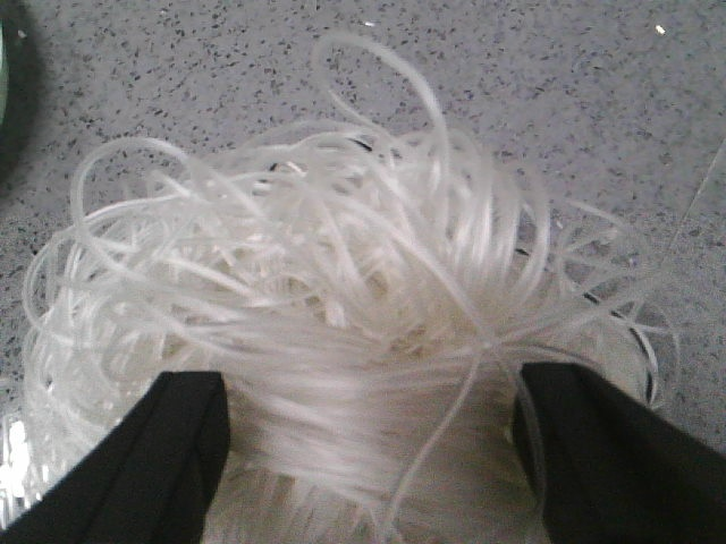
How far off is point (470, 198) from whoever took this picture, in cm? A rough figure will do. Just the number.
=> 14
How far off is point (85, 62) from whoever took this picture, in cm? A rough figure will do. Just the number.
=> 23
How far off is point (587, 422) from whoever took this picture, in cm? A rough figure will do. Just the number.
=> 9
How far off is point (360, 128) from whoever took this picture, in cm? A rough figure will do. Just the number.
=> 22
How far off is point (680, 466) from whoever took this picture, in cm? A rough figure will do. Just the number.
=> 7
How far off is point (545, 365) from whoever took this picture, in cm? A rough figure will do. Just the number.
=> 11
